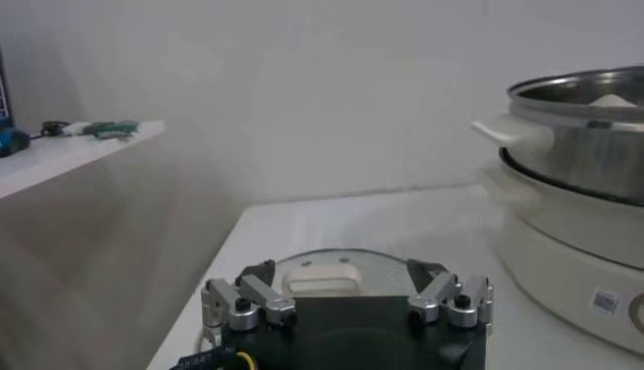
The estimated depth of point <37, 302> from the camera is eighty-three centimetres.
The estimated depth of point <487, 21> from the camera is fifty-seven centimetres.
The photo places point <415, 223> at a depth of fifty-five centimetres.
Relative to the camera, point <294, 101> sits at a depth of sixty-four centimetres.
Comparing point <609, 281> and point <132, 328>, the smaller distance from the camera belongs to point <609, 281>.
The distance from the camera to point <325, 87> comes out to sixty-three centimetres.
